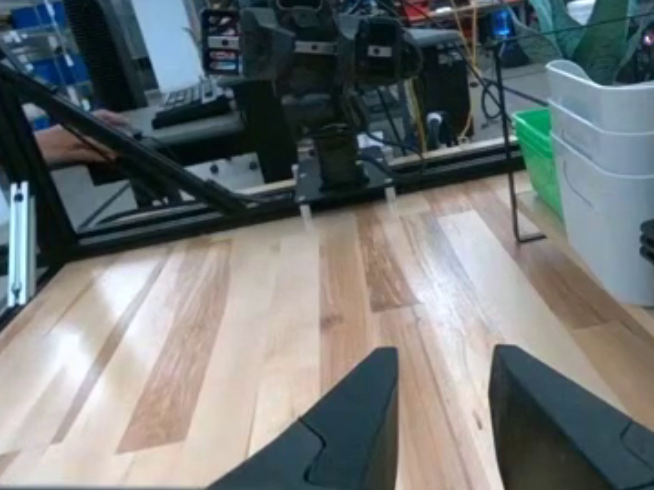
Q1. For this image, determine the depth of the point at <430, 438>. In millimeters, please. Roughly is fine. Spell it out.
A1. three hundred ten millimetres

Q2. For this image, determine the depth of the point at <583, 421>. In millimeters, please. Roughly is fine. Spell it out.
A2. seventy millimetres

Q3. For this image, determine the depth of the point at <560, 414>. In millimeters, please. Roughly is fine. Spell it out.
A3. seventy-three millimetres

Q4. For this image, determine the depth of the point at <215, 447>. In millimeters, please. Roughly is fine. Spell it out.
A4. three hundred forty-two millimetres

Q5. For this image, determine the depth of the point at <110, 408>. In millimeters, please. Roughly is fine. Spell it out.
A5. four hundred three millimetres

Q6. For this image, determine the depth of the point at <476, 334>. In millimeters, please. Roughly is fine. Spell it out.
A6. three hundred ninety-one millimetres

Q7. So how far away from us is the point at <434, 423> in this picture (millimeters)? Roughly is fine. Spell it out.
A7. three hundred twenty millimetres

